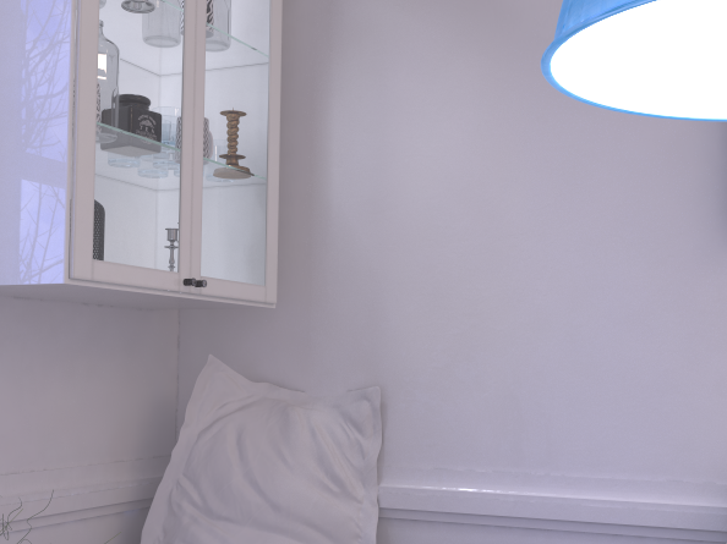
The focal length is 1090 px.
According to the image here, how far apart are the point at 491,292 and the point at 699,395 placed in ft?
1.85

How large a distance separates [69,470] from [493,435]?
1054 millimetres

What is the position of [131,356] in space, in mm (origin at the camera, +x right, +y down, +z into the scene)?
(-622, 227, 2916)

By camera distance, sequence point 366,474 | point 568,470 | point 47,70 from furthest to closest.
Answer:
point 366,474
point 568,470
point 47,70

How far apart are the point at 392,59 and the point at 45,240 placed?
1.15 m

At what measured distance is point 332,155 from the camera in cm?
296

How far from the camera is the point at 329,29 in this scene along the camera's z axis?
118 inches

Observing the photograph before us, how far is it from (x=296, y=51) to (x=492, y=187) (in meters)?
0.70

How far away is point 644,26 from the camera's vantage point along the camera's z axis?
1381 mm

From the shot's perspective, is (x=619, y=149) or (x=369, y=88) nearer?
(x=619, y=149)

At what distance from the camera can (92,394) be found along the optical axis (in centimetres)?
277

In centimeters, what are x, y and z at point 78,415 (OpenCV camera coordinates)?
(-71, 36, 272)

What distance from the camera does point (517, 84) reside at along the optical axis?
2753 millimetres

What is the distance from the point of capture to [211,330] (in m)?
3.07

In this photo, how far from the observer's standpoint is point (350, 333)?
289 centimetres

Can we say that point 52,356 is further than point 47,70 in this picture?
Yes

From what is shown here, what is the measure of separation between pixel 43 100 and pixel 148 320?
3.11 feet

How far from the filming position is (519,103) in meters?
2.75

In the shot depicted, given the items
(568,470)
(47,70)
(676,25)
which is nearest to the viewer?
(676,25)

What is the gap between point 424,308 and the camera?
2.80 meters

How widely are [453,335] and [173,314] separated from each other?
2.76 feet

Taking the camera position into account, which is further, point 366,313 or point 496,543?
point 366,313

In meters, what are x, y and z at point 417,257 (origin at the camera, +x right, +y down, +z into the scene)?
(0.14, -0.04, 2.82)
